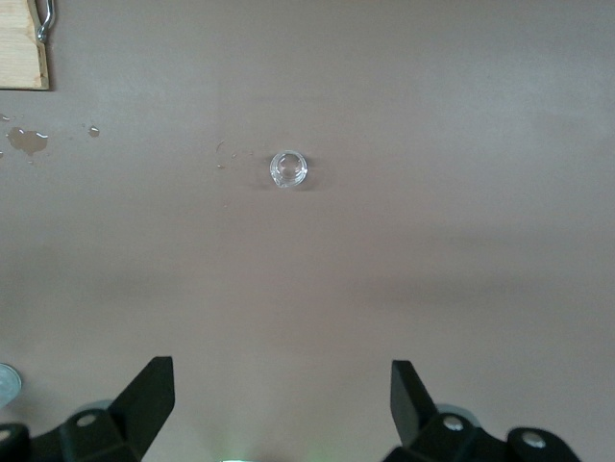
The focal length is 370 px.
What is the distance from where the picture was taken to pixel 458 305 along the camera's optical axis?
0.608 meters

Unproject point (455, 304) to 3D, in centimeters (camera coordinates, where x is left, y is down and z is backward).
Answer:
(-23.9, 11.8, -60.7)

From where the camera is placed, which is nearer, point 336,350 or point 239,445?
point 336,350

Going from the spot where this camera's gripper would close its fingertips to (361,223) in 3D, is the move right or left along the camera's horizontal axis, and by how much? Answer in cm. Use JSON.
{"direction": "right", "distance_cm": 9.1}

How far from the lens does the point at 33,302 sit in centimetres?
60.2

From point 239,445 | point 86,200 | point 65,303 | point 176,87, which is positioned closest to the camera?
point 176,87

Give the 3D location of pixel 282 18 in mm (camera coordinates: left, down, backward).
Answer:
(37, -294, -509)

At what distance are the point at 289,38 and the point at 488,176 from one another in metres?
0.354

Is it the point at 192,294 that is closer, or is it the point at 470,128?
the point at 470,128

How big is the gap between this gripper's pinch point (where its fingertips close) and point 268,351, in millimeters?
486

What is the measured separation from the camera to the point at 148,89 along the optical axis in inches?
20.82

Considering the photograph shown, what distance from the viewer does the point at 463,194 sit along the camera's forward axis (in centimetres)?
56.6

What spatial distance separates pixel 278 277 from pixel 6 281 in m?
0.439

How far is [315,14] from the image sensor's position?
50.8 centimetres

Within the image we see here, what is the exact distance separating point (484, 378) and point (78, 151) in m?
0.753

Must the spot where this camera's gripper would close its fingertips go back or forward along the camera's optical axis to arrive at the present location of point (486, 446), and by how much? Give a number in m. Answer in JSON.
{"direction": "back", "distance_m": 0.062}

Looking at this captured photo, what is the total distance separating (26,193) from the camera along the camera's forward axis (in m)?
0.561

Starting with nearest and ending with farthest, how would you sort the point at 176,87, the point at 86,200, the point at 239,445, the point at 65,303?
the point at 176,87 < the point at 86,200 < the point at 65,303 < the point at 239,445

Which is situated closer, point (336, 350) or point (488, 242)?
point (488, 242)

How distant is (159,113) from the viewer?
0.536m

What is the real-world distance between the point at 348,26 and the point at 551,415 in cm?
73.3

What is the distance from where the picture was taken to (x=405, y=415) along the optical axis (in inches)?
5.09

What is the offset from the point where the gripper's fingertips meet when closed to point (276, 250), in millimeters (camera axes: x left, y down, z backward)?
(42, -32, -421)

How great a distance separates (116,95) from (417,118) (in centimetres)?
43.6

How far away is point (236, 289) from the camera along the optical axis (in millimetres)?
599

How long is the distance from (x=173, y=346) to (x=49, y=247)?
25.0 cm

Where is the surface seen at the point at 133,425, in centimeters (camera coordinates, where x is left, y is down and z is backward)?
(5.6, 6.1, -11.7)
